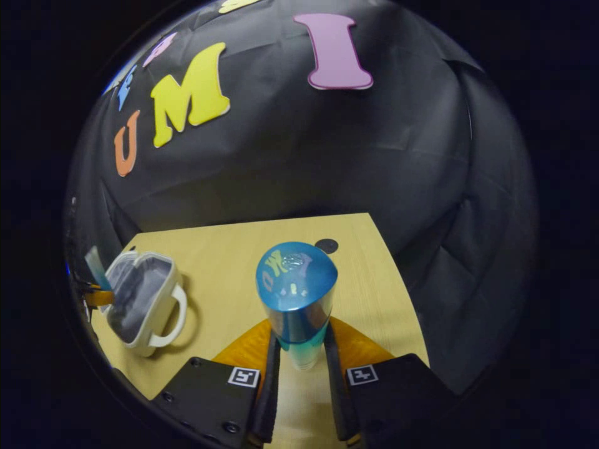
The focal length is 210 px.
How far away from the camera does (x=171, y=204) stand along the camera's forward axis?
57.5 centimetres

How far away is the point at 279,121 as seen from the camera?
1.520 feet

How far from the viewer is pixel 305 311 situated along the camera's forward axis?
74 millimetres

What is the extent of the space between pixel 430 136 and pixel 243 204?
64.7cm

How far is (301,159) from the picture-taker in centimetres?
52.3

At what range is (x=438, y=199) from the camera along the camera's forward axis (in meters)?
0.592

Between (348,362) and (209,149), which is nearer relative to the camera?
(348,362)

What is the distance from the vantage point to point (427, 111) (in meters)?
0.431

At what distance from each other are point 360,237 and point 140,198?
2.309ft

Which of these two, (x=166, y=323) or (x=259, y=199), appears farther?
(x=259, y=199)

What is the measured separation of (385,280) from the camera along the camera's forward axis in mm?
328

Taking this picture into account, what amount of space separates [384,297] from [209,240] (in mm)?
476

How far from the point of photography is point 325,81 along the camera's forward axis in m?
0.390

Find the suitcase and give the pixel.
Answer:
[148,299]

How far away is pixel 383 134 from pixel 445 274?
2.539ft

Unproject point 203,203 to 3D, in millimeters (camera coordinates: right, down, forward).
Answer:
(-312, -78, 592)

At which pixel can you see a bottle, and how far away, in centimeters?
(297, 293), 7.5 centimeters

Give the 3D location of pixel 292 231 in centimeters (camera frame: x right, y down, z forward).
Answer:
(-1.7, 2.0, 52.8)
